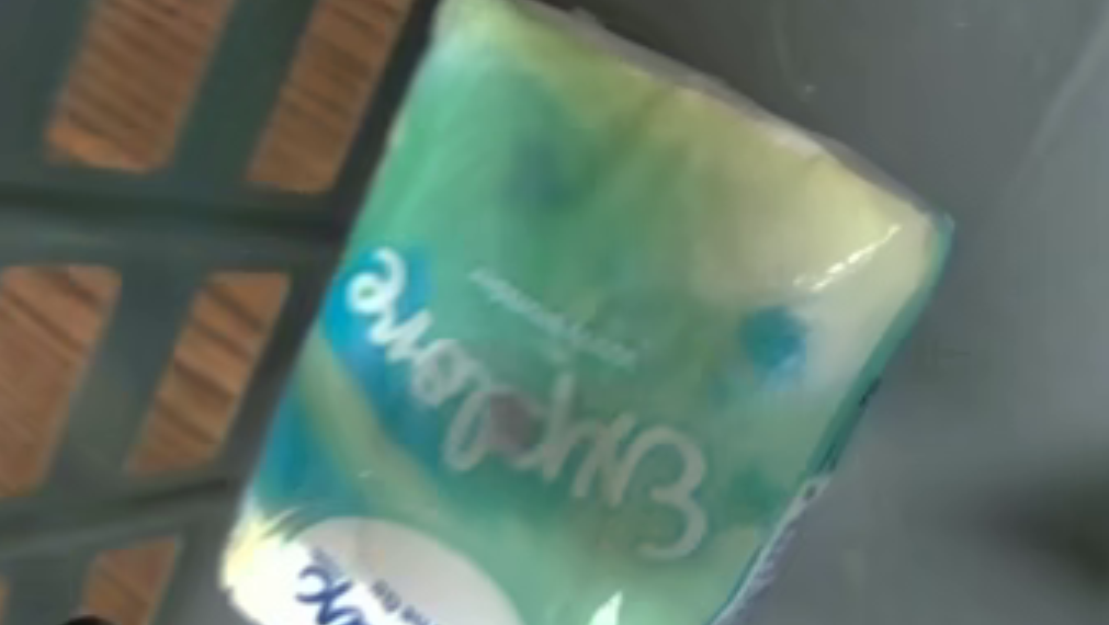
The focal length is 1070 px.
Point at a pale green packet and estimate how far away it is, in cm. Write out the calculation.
Pixel: (630, 294)
Opposite edges: (324, 300), (774, 548)
Apparent size = sqrt((774 - 324)^2 + (548 - 300)^2) = 514 px
Physical size ≈ 5.0 cm
Depth = focal length * physical size / apparent size = 1070 * 5.0 / 514 = 10.4 cm
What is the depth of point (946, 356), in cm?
11.6
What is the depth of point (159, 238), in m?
0.103
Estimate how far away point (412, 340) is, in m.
0.105
